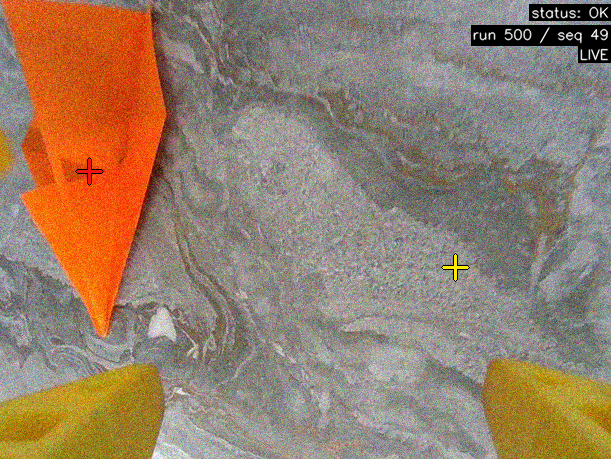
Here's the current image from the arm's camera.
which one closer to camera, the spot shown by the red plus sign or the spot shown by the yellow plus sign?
The spot shown by the yellow plus sign.

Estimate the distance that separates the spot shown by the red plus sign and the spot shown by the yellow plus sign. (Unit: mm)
Roughly 220 millimetres.

